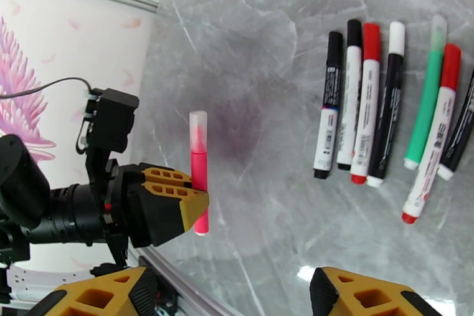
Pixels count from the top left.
end effector to the pinkish pen cap at pixel column 197, row 118 axial: 15.9 centimetres
alignment offset from the gripper axis to the pinkish pen cap at pixel column 197, row 118: 3.2 centimetres left, then 0.5 centimetres up
the green highlighter distance along gripper axis: 11.3 centimetres
Up or down in image to aim the fingers at the green highlighter: up
lateral correction for the black cap at pixel column 353, row 23: right
the green highlighter sideways correction: 16.7 centimetres right
